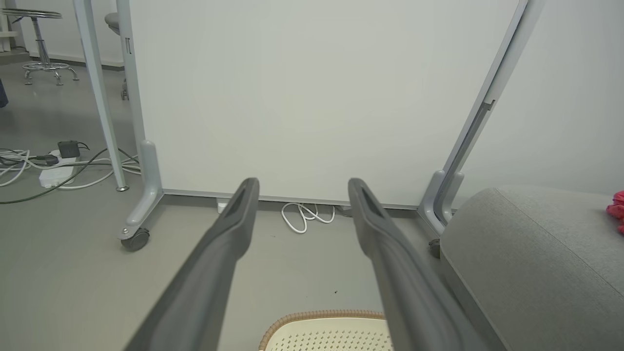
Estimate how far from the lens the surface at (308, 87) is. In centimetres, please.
64.0cm
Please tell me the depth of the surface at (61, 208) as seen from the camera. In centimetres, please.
69.6cm
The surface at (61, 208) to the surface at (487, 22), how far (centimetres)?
133.9cm
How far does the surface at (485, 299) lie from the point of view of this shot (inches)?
19.3in
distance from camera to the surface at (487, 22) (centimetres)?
60.4cm
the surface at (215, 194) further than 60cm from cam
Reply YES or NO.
YES
